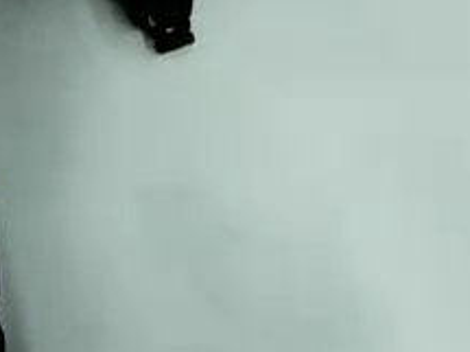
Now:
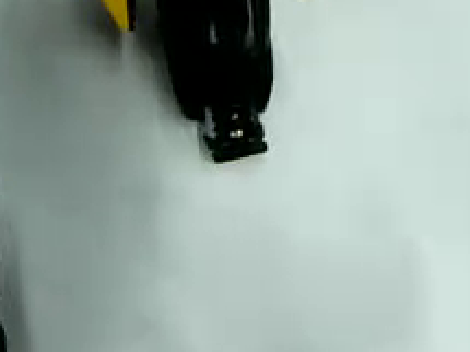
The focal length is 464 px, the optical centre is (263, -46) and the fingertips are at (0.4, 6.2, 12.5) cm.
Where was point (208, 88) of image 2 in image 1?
out of view
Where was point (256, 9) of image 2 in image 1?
out of view
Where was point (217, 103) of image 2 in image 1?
[156, 5]
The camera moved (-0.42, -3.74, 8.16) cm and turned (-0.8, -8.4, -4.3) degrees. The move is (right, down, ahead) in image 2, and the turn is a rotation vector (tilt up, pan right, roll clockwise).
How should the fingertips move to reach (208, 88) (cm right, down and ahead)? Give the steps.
Match in image 1: out of view, so can't triangulate
Depth by eye ≈ 19.0 cm
Right of the camera ≈ -2.3 cm
Down from the camera ≈ 5.7 cm
From the fingertips = (right, down, depth) − fingertips = (-2.3, 5.7, 19.0) − (0.4, 6.2, 12.5) = (-2.7, -0.5, 6.5) cm
Between the fingers? no
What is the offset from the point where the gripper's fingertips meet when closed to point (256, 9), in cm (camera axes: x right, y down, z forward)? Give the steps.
Match in image 1: out of view, so can't triangulate
Depth by eye ≈ 18.3 cm
Right of the camera = (x − centre x) × depth / focal length = (256 − 263) × 18.3 / 464 = -0.3 cm
Down from the camera = (y − centre y) × depth / focal length = (9 − (-46)) × 18.3 / 464 = 2.2 cm
From the fingertips = (right, down, depth) − fingertips = (-0.3, 2.2, 18.3) − (0.4, 6.2, 12.5) = (-0.7, -4.0, 5.8) cm
Between the fingers? no
